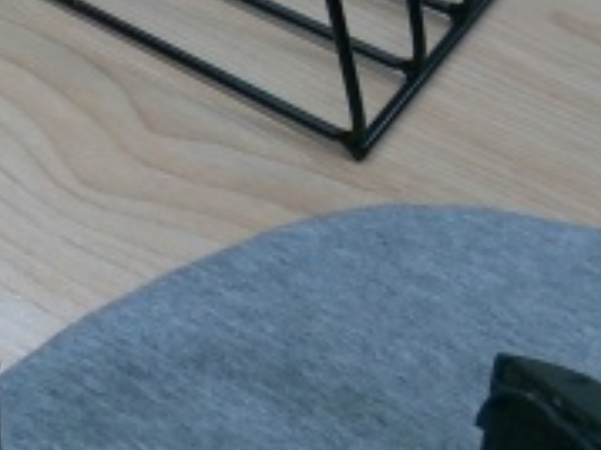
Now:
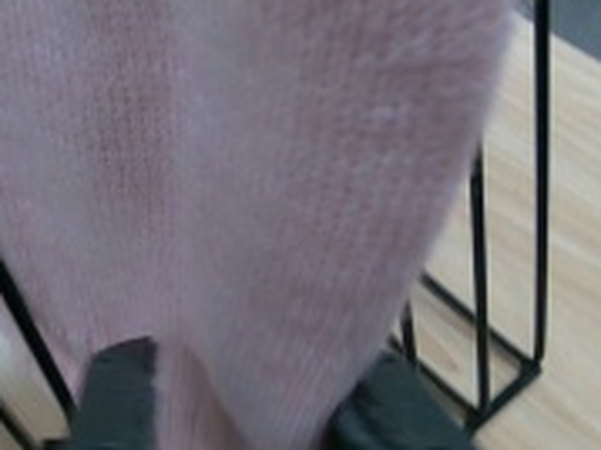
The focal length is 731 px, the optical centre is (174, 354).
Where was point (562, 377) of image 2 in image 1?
out of view
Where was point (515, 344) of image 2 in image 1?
out of view
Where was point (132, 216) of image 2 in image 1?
out of view
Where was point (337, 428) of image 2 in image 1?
on the gripper
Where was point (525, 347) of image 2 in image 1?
out of view
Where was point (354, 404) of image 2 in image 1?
on the gripper
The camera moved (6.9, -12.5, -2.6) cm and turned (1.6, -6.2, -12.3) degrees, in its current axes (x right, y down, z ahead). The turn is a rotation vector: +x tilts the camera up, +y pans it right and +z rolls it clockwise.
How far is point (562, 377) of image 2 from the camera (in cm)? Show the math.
In image 1: out of view, so can't triangulate
Estimated depth ~ 25.9 cm
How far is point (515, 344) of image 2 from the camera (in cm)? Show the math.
In image 1: out of view, so can't triangulate
Estimated depth ~ 26.4 cm
